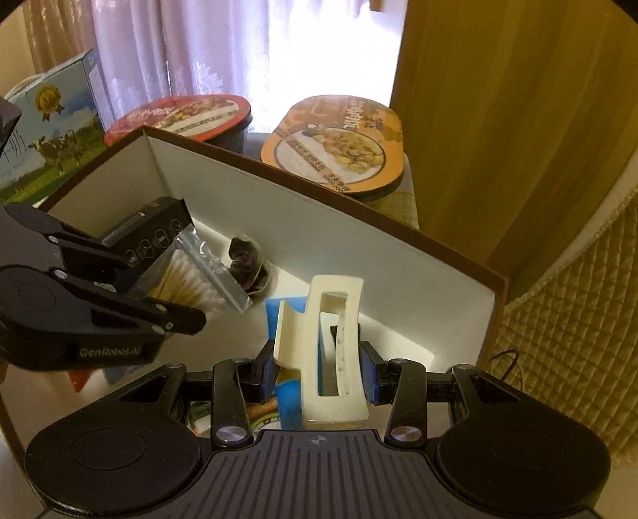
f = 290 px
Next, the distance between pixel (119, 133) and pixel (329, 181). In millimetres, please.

284 millimetres

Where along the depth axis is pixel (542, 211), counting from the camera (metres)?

0.466 metres

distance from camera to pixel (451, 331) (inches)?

7.8 inches

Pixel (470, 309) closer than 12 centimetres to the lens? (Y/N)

N

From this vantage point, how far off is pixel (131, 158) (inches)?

9.7 inches

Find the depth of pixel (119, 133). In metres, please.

0.282 metres

